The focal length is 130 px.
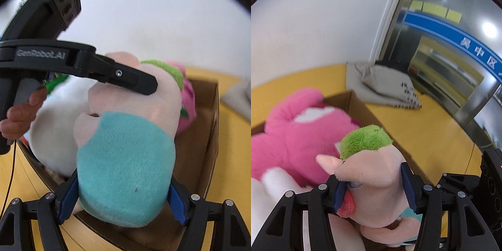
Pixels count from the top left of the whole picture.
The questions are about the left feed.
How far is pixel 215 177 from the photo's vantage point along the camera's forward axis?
0.548 ft

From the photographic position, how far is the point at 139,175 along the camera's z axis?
86 mm

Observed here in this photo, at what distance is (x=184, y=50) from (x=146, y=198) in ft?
2.296

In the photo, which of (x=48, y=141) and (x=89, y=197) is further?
(x=48, y=141)

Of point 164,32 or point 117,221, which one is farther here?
point 164,32

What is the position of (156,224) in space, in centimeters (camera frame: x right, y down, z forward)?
(4.5, 13.6, 13.7)

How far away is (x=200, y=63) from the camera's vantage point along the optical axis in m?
0.531

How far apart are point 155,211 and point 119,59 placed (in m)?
0.157

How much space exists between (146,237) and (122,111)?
16.7 cm

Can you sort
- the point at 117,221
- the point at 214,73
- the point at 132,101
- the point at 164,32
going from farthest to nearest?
the point at 164,32 → the point at 214,73 → the point at 132,101 → the point at 117,221

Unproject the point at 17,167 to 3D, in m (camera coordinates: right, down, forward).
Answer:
(-0.360, 0.131, 0.298)

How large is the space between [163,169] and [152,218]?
4.2 cm

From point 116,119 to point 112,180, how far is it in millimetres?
48

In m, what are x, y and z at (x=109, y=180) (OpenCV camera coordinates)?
(-0.011, 0.040, 0.087)

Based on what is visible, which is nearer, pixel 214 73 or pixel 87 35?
pixel 214 73

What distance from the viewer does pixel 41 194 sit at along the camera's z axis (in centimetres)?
21.4

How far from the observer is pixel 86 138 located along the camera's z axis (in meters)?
0.107

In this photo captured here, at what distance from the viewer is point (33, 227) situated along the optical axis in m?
0.149

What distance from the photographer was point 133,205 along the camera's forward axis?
3.14 inches

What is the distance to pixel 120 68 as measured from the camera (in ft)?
0.288

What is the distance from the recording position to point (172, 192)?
87mm

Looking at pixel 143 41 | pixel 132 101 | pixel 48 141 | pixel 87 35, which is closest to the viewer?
pixel 132 101

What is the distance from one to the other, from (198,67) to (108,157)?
68.8 cm
